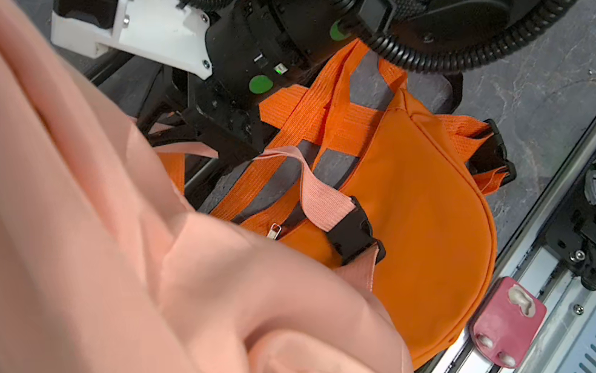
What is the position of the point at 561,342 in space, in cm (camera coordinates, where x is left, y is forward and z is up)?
(-25.5, 44.0, -14.3)

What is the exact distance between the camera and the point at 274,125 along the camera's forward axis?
1.377 ft

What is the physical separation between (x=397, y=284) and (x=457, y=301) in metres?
0.050

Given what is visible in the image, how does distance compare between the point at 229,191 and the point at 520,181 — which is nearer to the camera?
the point at 229,191

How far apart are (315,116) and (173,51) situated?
225mm

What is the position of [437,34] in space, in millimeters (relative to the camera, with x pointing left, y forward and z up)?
(-60, 185, 63)

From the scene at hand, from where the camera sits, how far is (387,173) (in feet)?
1.396

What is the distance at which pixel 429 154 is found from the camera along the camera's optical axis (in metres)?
0.409

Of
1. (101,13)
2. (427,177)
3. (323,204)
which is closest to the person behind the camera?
(101,13)

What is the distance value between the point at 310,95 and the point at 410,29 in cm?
24.5

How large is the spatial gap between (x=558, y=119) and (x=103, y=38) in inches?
19.81

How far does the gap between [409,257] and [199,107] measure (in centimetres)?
25.1

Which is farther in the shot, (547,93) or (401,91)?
(547,93)

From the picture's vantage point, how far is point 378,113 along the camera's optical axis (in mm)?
459

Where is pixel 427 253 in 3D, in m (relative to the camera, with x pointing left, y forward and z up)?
(-0.114, 0.388, -0.056)

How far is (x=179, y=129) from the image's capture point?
10.38 inches

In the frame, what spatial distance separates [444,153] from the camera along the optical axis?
0.402 meters

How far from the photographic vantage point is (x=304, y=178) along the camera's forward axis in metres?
0.371

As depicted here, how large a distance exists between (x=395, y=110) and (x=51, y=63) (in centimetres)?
39.6

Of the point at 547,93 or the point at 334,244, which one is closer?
the point at 334,244

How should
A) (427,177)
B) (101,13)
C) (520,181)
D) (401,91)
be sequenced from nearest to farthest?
1. (101,13)
2. (427,177)
3. (401,91)
4. (520,181)

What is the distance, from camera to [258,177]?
415 mm

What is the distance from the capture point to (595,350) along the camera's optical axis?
0.444 metres
